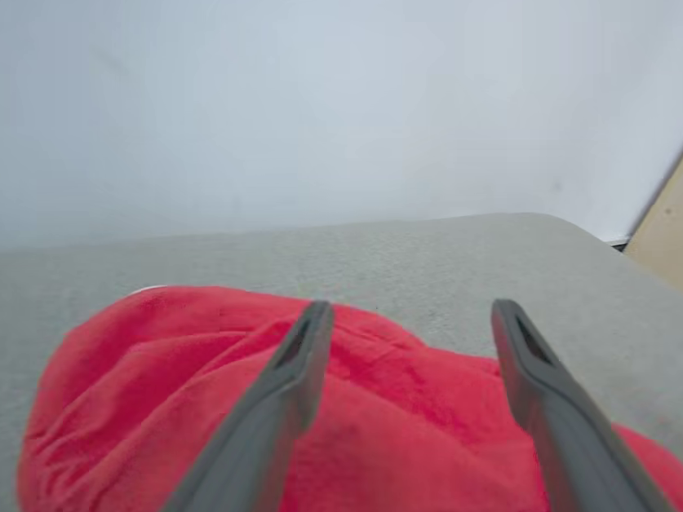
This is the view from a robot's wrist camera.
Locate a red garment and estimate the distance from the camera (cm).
(402, 434), 16 cm
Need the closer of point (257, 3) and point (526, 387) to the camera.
point (526, 387)
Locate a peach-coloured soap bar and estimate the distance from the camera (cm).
no peach-coloured soap bar in this image
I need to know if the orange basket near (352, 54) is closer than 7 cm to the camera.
not in this picture
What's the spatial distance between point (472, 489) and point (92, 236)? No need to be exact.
57 cm
